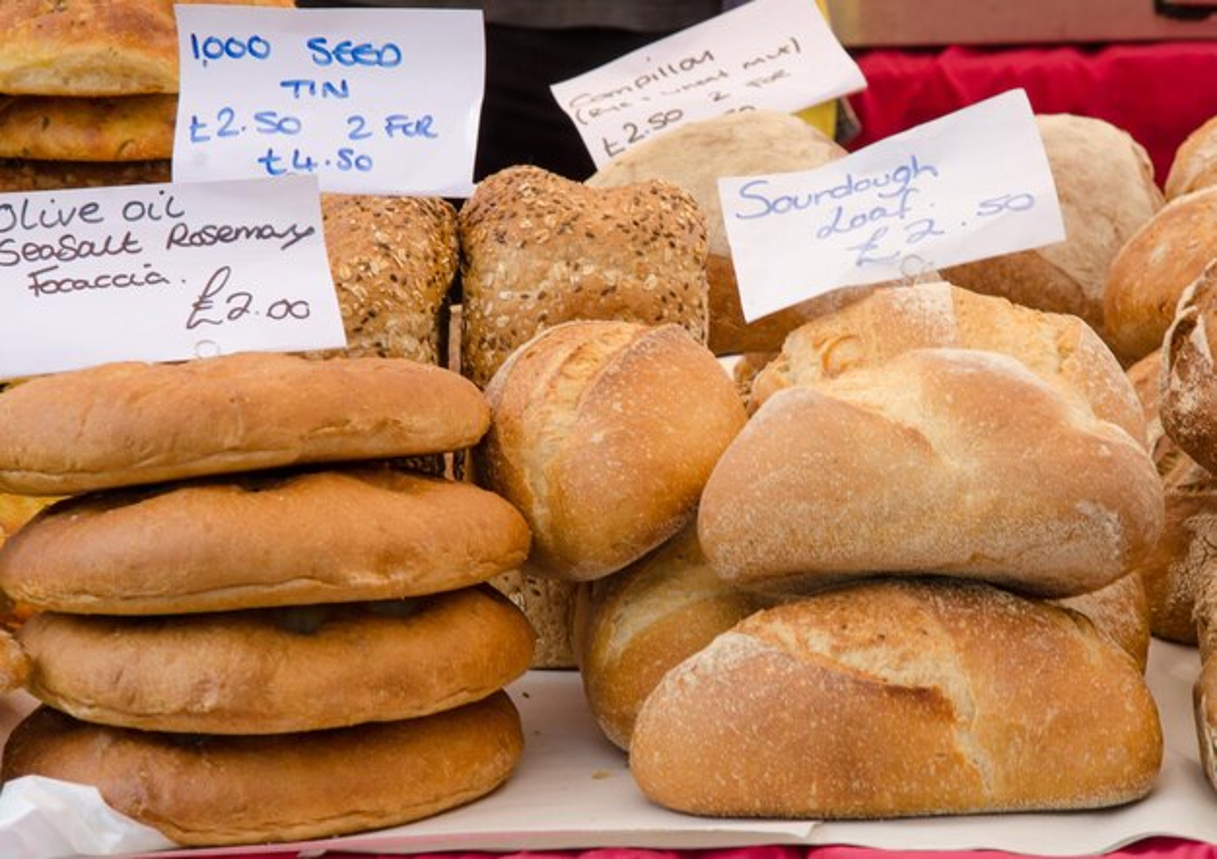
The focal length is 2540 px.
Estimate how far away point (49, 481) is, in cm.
105.4
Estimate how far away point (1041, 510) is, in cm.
103.1
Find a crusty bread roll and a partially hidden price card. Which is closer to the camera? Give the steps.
Crusty bread roll: pixel (899, 710), depth ≈ 102.4 cm
Partially hidden price card: pixel (893, 206), depth ≈ 124.3 cm
Comparison: 102.4 < 124.3
Closer to the camera: crusty bread roll
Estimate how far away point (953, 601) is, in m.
1.057
